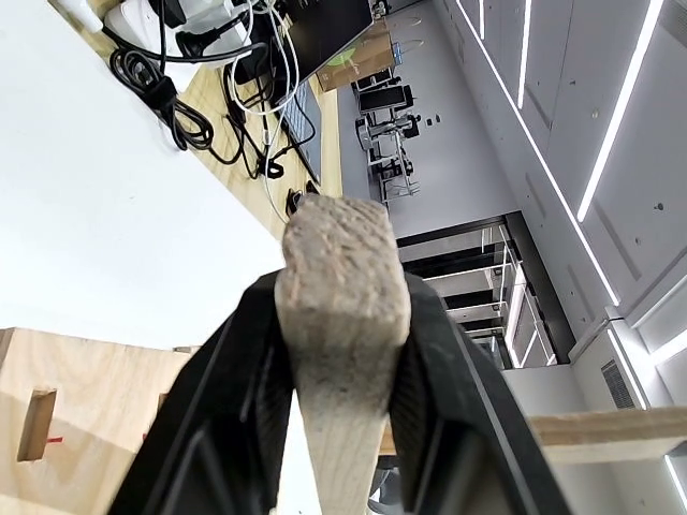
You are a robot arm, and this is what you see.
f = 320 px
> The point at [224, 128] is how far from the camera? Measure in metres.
about 0.493 metres
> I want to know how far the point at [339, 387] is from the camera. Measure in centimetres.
about 7.4 centimetres
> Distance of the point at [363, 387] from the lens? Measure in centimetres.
about 7.3 centimetres
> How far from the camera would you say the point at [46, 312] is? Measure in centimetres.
about 21.7 centimetres
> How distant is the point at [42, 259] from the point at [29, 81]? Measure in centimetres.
about 13.6 centimetres
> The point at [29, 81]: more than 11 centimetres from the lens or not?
yes
